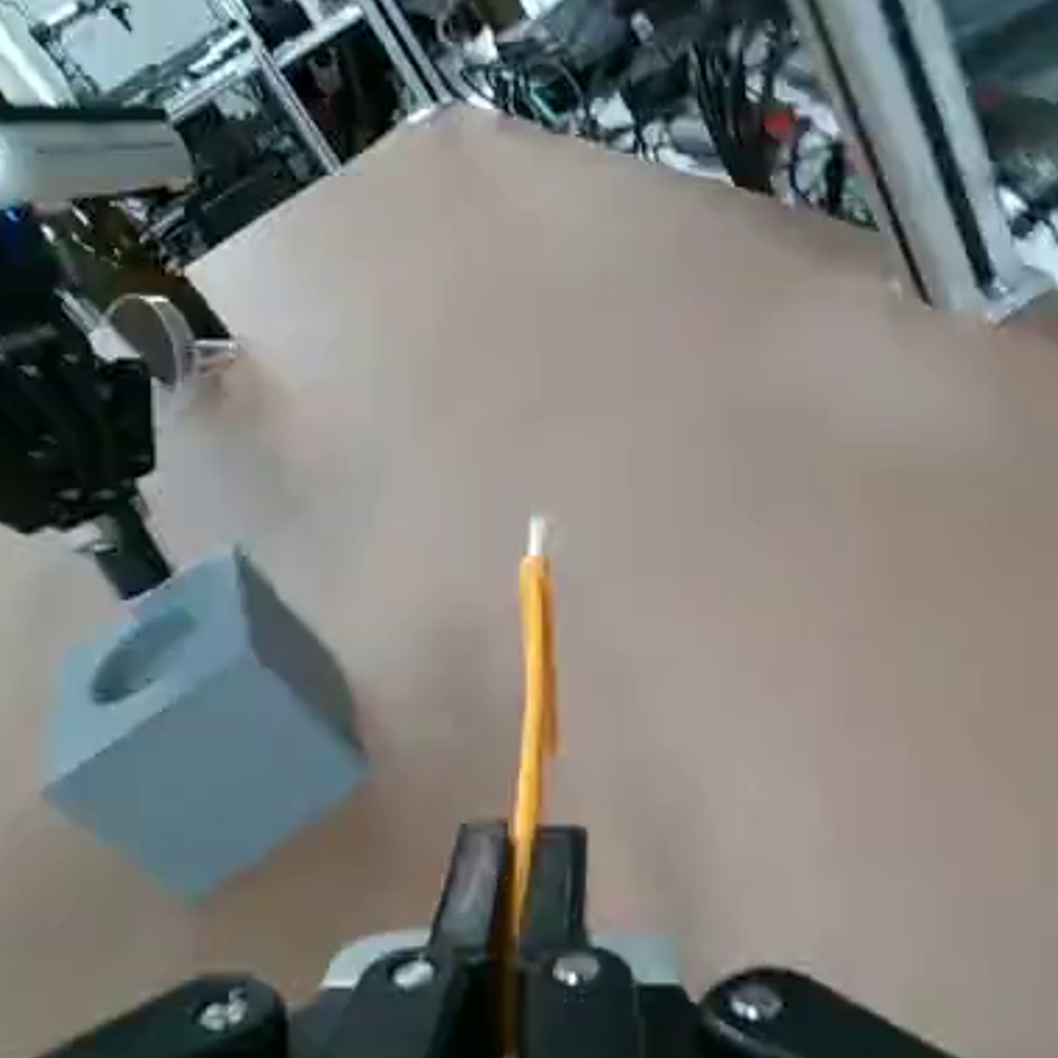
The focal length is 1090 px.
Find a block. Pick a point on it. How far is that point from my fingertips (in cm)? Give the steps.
Where the fingertips would meet: at (530, 871), depth ≈ 15.6 cm
Block: at (205, 718), depth ≈ 38.0 cm
Ahead = object depth − fingertip depth = 38.0 − 15.6 = 22.4 cm
Right of the fingertips ≈ -12.7 cm
Down from the fingertips ≈ 2.5 cm
Distance = √(ahead² + right² + down²) = √(22.4² + (-12.7)² + 2.5²) = 25.9 cm
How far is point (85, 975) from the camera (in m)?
0.410
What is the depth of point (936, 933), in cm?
26.8
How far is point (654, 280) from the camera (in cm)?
66.6
